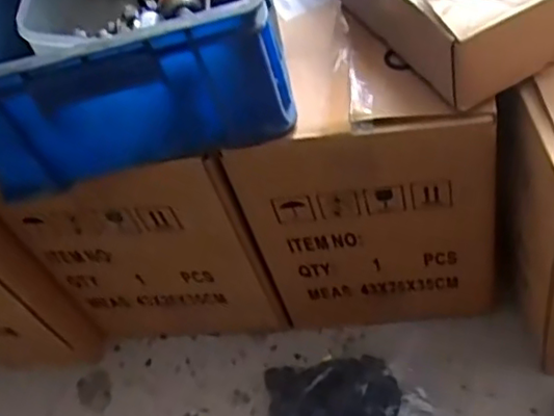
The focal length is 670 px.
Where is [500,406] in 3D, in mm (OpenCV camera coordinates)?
(261, 230, 769)

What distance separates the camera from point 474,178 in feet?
2.122

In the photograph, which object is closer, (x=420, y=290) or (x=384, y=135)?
(x=384, y=135)

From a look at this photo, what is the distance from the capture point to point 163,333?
0.933 metres

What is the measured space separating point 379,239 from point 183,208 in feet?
0.698

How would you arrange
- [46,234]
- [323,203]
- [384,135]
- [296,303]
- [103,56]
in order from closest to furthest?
[103,56], [384,135], [323,203], [46,234], [296,303]

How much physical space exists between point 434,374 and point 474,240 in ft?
0.627

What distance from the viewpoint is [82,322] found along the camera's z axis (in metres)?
0.919

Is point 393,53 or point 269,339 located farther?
point 269,339

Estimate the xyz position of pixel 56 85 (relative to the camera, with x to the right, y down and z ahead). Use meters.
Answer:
(-0.172, -0.097, 0.547)

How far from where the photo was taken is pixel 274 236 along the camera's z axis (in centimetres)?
73.9

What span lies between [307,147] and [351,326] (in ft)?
1.109

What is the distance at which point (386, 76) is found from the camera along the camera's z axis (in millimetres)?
637

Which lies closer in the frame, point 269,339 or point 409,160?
point 409,160

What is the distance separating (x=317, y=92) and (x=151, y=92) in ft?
0.552

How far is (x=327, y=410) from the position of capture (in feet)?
2.461

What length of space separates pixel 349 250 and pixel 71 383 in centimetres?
44.0

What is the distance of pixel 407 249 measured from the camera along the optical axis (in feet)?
2.435

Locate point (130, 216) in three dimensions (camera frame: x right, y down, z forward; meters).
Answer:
(-0.151, 0.009, 0.720)

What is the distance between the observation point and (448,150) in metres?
0.615

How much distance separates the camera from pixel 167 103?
0.581 m

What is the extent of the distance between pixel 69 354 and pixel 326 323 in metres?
0.335

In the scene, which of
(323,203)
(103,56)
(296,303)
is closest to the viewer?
(103,56)
